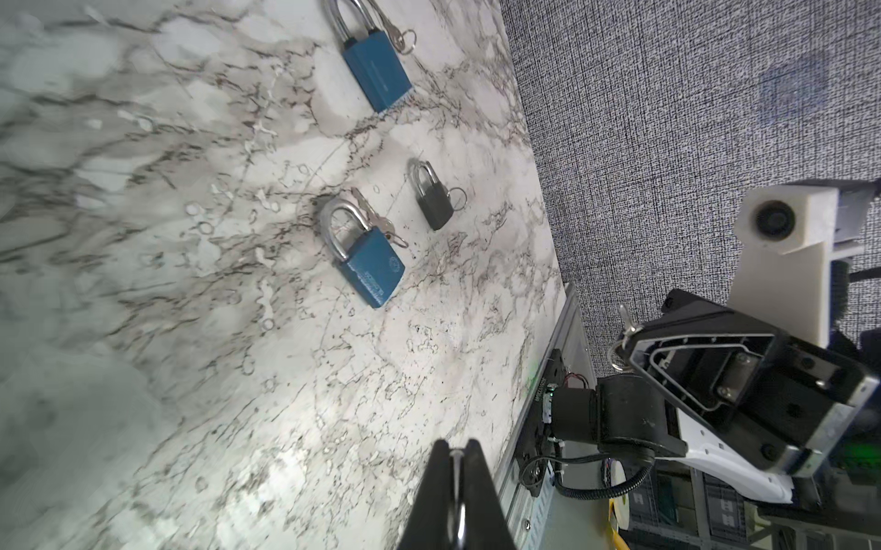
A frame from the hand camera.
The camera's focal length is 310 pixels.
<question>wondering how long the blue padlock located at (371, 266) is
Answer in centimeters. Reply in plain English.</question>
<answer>Along its longest axis, the blue padlock located at (371, 266) measures 6 cm.</answer>
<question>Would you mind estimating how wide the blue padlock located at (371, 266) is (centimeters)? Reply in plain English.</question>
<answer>To fit around the blue padlock located at (371, 266), the fingers should spread 3 cm.</answer>
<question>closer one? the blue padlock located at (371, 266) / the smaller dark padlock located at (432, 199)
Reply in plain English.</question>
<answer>Comparing how far the blue padlock located at (371, 266) and the smaller dark padlock located at (432, 199) are from the camera, the nearer is the blue padlock.</answer>
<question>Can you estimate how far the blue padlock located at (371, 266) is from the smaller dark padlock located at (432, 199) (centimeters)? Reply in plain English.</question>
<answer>The estimated distance from the blue padlock located at (371, 266) to the smaller dark padlock located at (432, 199) is 10 cm.</answer>
